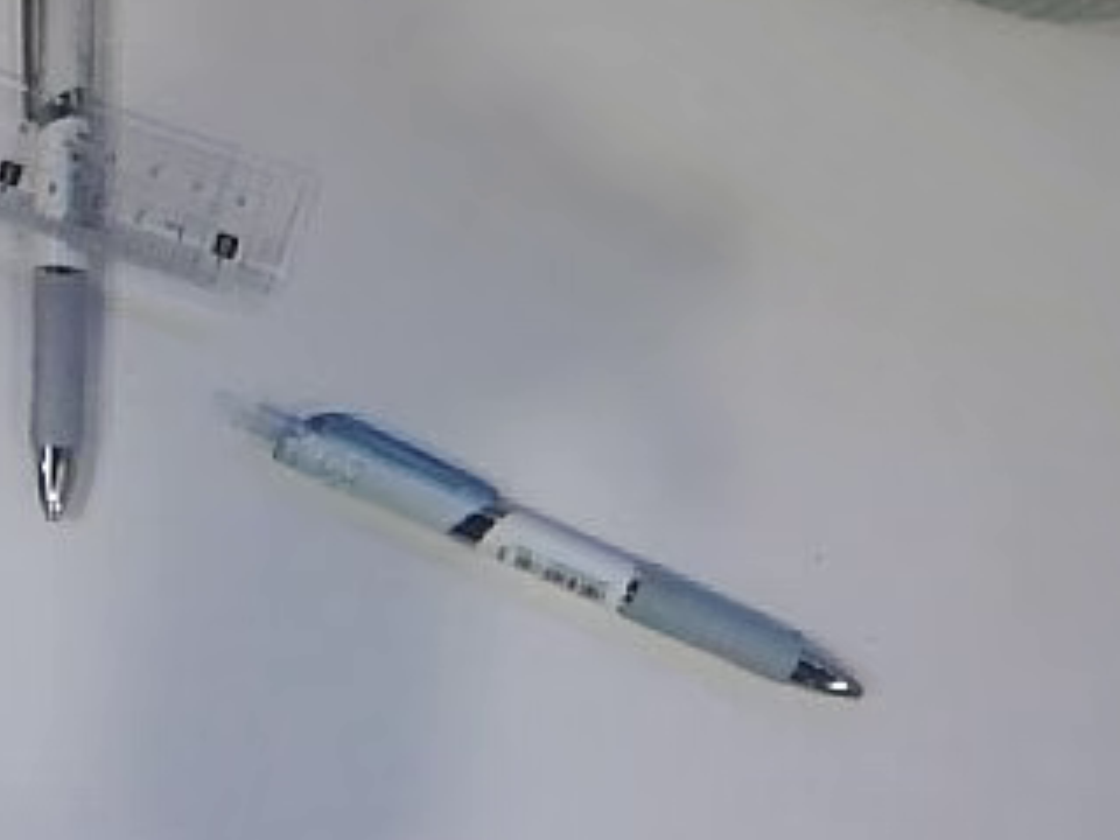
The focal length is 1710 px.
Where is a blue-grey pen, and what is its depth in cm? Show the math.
Position in the image: (358, 460)
Edges: (254, 407), (846, 695)
Size in the image = sqrt((846 - 254)^2 + (695 - 407)^2) = 658 px
Actual size: about 14.5 cm
Depth = focal length * actual size / size in the image = 1710 * 14.5 / 658 = 37.7 cm
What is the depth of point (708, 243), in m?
0.39
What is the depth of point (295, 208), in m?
0.39
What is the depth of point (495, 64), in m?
0.39
